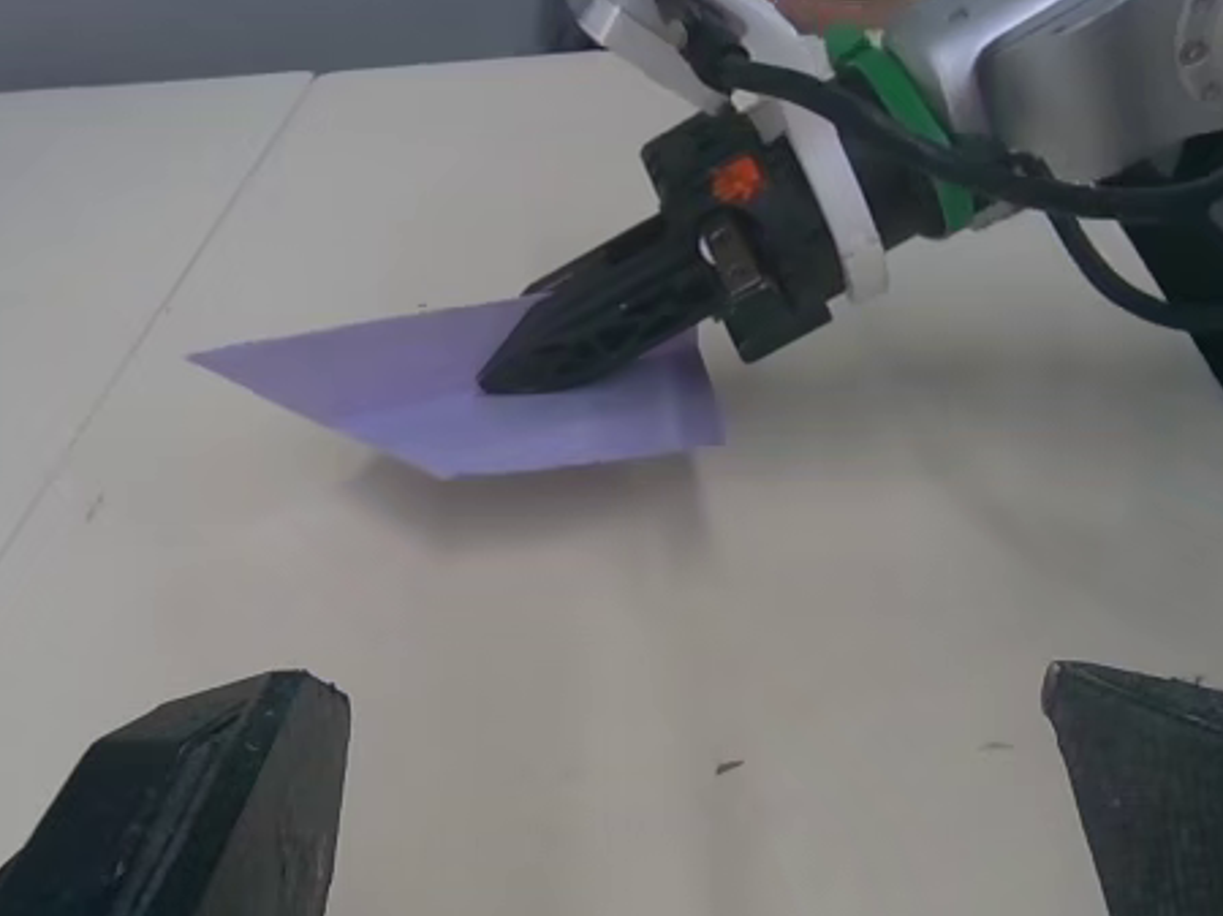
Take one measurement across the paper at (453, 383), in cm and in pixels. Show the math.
True size ≈ 4.9 cm
Edge pixels: (445, 312), (465, 476)
Apparent size = √((465 − 445)² + (476 − 312)²) = 165 px
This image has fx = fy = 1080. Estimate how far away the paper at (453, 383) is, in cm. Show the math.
Depth = focal length × true size ÷ apparent size = 1080 × 4.9 ÷ 165 = 32.1 cm
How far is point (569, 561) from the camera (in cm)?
28.9
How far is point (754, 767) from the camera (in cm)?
23.9
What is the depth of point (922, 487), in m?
0.295
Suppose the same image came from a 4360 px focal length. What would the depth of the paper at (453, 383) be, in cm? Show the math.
Depth = focal length × true size ÷ apparent size = 4360 × 4.9 ÷ 165 = 129.5 cm
